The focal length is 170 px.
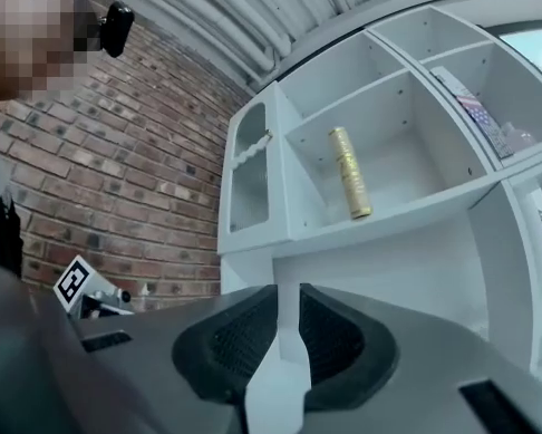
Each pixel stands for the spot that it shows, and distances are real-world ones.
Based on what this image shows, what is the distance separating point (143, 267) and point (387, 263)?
77.4cm

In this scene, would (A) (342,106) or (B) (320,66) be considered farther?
(B) (320,66)

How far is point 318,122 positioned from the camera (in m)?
0.423

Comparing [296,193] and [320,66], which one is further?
[320,66]

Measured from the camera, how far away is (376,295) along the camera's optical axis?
1.538ft

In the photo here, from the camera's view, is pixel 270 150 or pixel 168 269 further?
pixel 168 269

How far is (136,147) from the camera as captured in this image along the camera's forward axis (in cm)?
50.8

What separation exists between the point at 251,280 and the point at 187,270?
0.761 feet

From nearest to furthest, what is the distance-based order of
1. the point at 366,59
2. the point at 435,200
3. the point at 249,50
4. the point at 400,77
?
the point at 435,200 < the point at 400,77 < the point at 366,59 < the point at 249,50

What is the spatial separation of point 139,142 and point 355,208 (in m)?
0.743

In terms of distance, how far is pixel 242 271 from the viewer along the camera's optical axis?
0.586 meters

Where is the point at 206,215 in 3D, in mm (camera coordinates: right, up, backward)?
(-269, 2, -691)

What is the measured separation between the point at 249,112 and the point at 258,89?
0.909m

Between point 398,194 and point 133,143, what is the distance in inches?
36.77

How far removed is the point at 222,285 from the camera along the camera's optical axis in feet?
1.715

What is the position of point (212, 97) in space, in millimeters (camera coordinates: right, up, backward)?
(-371, 717, -861)

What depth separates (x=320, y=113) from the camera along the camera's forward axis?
39.5 centimetres

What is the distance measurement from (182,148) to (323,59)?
0.688 metres

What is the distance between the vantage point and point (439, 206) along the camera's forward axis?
220 mm

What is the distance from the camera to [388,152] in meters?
0.468

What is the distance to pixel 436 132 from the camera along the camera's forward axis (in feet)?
0.864

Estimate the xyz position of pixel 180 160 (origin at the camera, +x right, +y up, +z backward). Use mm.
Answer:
(-387, 233, -646)

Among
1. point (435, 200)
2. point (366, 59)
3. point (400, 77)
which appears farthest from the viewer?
point (366, 59)
